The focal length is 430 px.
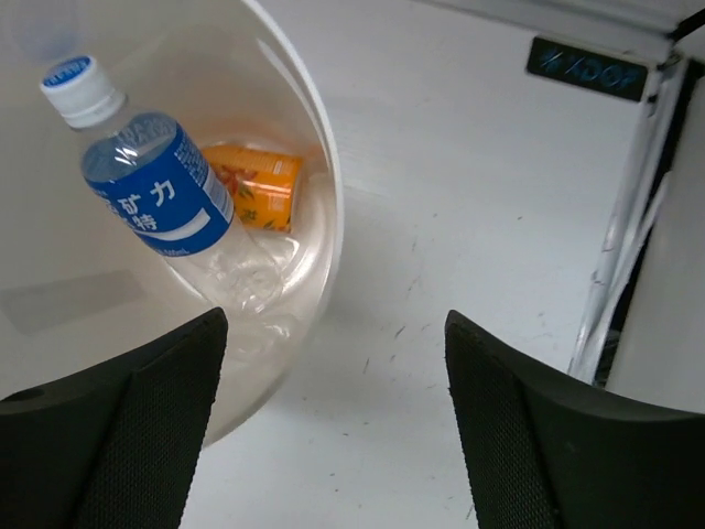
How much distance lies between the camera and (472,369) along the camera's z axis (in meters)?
0.114

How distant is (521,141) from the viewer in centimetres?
38.7

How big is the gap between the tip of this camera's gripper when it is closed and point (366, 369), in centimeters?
26.6

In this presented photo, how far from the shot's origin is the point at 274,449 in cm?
41.0

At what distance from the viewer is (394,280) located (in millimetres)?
396

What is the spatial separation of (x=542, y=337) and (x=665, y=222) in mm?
174

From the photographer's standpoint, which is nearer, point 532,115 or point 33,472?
point 33,472

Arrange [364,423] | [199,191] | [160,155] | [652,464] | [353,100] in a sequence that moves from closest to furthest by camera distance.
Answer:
[652,464], [160,155], [199,191], [353,100], [364,423]

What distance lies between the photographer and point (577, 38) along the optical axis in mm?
382

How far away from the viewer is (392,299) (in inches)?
15.66

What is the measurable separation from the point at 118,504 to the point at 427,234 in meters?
0.340

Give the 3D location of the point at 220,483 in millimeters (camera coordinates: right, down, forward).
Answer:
(-127, 205, 413)

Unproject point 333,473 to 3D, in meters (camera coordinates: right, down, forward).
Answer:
(-0.019, 0.194, 0.413)

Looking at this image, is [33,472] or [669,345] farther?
[669,345]

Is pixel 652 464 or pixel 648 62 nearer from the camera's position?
pixel 652 464

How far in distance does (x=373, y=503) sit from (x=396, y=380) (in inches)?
4.89

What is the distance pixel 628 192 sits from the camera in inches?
15.63

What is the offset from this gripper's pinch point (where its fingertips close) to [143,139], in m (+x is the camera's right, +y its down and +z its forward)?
(-0.101, -0.084, 0.071)

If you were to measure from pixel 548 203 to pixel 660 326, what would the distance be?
6.36 inches

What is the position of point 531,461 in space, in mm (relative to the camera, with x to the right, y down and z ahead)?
(32, 34, 76)

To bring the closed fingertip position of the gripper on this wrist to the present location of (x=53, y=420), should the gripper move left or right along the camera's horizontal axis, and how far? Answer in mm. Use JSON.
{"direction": "left", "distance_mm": 39}

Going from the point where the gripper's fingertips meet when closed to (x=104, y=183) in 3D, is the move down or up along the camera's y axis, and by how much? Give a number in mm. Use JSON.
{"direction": "up", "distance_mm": 61}

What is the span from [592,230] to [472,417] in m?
0.346

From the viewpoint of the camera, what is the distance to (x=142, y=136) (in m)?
0.221

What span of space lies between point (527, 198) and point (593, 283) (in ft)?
0.334

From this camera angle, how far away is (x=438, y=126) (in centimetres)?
38.4

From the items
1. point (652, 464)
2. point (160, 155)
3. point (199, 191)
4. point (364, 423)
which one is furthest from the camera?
point (364, 423)
